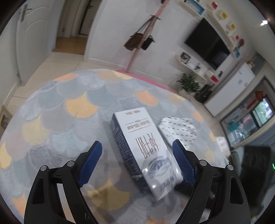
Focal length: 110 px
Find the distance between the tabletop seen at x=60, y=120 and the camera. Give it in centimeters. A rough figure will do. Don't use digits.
Thirteen centimetres
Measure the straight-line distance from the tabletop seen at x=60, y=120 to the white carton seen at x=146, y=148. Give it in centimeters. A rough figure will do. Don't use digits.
Thirteen centimetres
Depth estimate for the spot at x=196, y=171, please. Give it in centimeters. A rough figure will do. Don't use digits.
Six centimetres
